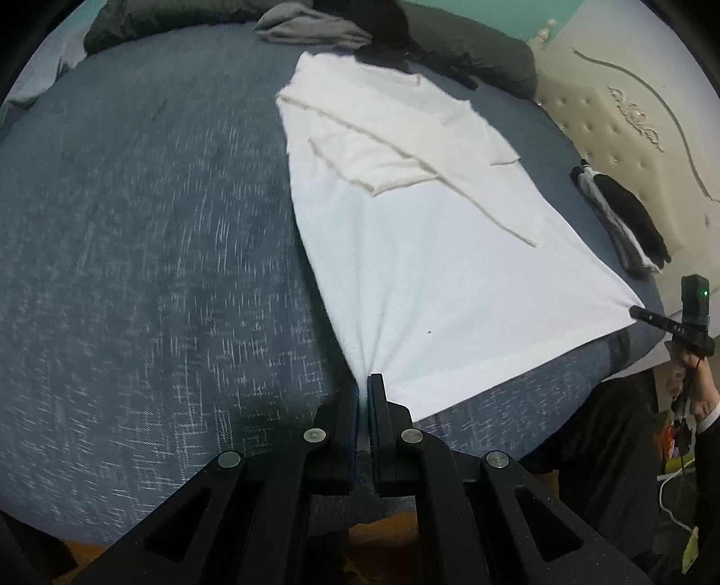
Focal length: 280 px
Relative to the camera, the spot at pixel <121, 258> is deeper than the spot at pixel <164, 483> by 4.0 cm.
The spot at pixel <213, 157> is at a depth of 21.9 cm.
Looking through the camera, the spot at pixel <309, 345> is about 18.5 cm away.
As for the spot at pixel <141, 365> and the spot at pixel <193, 178>, the farther away is the spot at pixel <193, 178>.
The spot at pixel <242, 234> appears at a camera distance of 20.0 cm.
